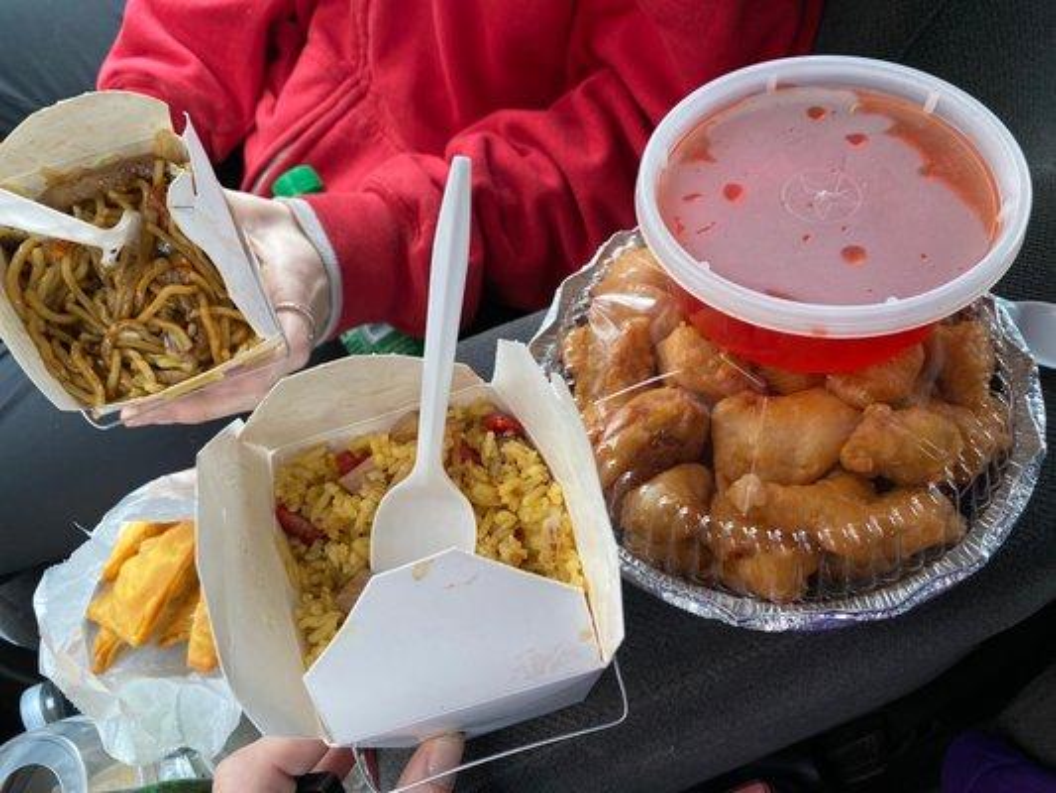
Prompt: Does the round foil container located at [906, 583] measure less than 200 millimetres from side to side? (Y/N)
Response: Y.

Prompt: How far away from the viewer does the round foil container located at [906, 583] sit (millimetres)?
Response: 515 millimetres from the camera.

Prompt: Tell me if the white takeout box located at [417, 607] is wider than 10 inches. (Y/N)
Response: N.

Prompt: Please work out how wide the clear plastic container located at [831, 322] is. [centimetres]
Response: roughly 11.2 centimetres

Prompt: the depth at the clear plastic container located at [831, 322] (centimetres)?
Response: That's 46.0 centimetres.

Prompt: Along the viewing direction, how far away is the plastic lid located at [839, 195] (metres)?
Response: It's roughly 0.492 metres from the lens.

